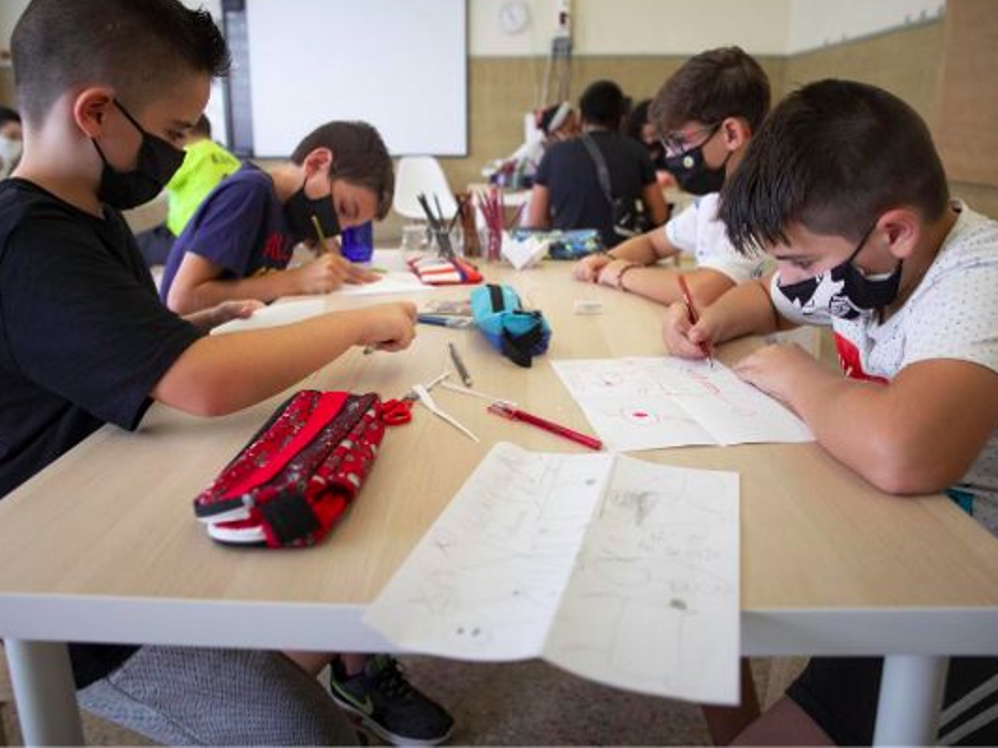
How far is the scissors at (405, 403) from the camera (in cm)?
89.1
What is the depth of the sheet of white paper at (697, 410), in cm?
93.1
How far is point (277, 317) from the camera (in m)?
1.413
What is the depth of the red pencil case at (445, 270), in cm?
181.8
